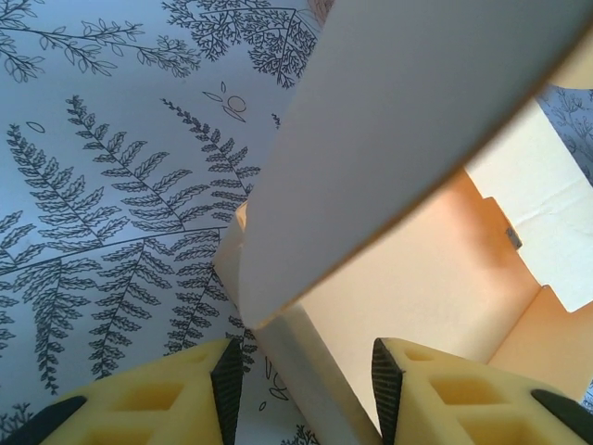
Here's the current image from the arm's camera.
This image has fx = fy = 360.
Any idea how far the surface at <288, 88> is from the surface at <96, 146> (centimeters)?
Around 8.2 centimeters.
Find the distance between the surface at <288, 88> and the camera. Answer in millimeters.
Around 159 millimeters.
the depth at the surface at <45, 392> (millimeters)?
Around 93 millimeters.
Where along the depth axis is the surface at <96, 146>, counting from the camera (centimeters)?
Around 11.6 centimeters.
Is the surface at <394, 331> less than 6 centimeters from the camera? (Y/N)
N.
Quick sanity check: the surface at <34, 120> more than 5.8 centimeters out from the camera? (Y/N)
Y.
